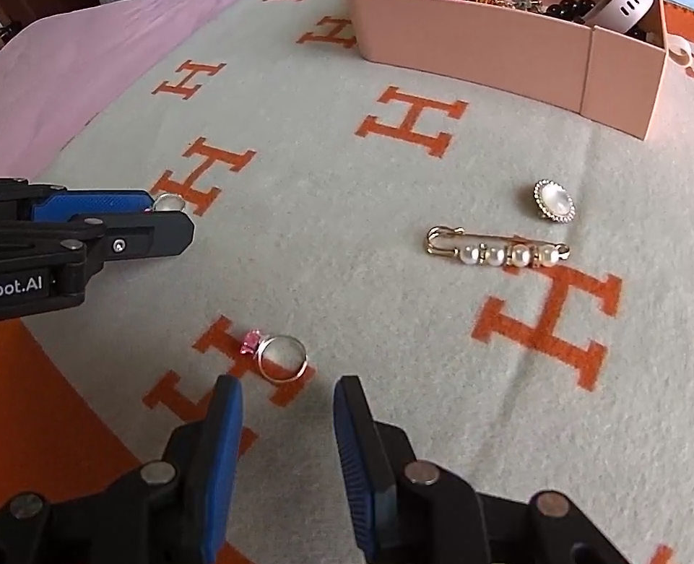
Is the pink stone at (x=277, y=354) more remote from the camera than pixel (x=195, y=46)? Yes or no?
no
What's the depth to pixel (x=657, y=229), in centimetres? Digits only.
15
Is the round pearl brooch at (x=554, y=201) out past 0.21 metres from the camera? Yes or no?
no
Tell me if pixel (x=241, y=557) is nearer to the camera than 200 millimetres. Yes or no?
yes
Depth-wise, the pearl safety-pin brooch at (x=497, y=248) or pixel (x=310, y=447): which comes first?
pixel (x=310, y=447)
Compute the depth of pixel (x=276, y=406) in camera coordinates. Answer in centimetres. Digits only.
14
